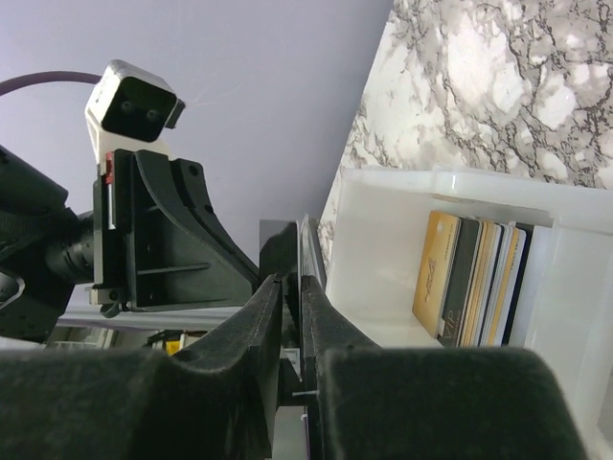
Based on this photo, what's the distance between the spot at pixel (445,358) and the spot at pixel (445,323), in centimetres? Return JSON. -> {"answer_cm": 23.3}
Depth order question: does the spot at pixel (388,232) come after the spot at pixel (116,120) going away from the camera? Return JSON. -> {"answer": true}
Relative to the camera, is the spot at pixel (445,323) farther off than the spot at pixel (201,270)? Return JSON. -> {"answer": true}
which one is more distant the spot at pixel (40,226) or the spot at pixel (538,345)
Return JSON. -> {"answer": "spot at pixel (40,226)"}
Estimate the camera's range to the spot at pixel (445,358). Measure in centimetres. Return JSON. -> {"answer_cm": 3.3}
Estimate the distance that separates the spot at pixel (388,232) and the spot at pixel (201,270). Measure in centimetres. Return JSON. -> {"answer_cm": 14.7}
